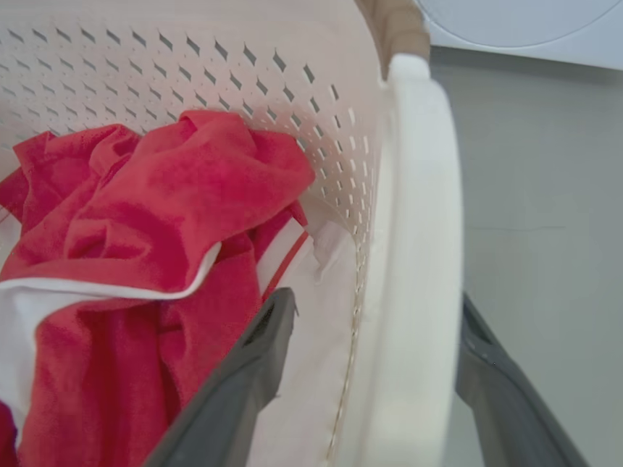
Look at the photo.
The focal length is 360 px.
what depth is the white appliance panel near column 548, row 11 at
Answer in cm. 14.8 cm.
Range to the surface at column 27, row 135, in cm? 21.1 cm.
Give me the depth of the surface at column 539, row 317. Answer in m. 0.173 m.
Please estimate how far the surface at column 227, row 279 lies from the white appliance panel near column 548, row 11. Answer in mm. 182 mm.
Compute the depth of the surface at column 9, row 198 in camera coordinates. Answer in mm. 229 mm.
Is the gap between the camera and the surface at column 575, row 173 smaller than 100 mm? No.
